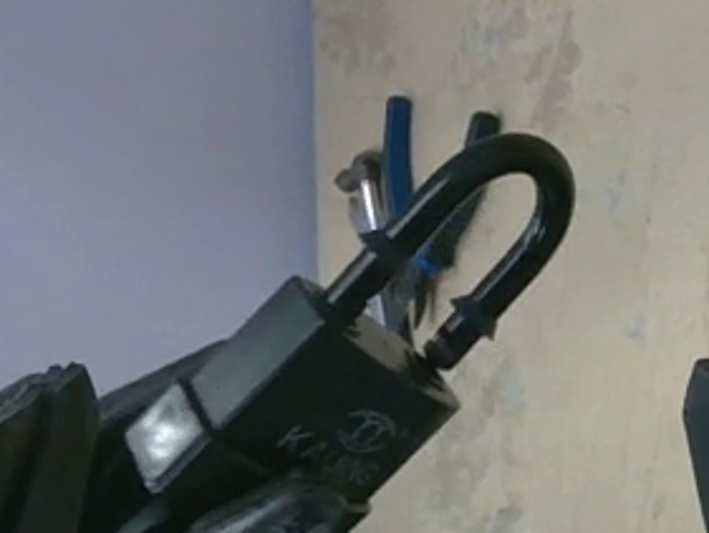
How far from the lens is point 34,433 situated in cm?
12.9

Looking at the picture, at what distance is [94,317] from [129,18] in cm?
22.5

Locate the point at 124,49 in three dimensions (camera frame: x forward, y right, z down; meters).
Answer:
(0.820, -0.172, -0.164)

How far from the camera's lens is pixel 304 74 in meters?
0.890

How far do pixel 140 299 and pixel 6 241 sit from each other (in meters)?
0.103

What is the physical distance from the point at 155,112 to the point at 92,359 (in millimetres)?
189

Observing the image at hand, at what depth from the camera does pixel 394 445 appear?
0.228 metres

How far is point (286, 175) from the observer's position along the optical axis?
34.37 inches

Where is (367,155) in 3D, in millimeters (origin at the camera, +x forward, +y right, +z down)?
(767, 9, -79)

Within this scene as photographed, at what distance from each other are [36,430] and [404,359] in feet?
0.353

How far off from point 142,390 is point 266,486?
3.5cm

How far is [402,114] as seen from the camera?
2.413ft

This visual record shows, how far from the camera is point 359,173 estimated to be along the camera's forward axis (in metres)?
0.767

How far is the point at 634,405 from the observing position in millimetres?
550

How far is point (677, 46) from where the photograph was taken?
0.524m

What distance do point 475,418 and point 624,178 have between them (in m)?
0.189

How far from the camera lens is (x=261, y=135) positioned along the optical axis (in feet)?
2.845

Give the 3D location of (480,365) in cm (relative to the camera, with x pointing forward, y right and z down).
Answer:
(66.4, 7.6, 5.8)
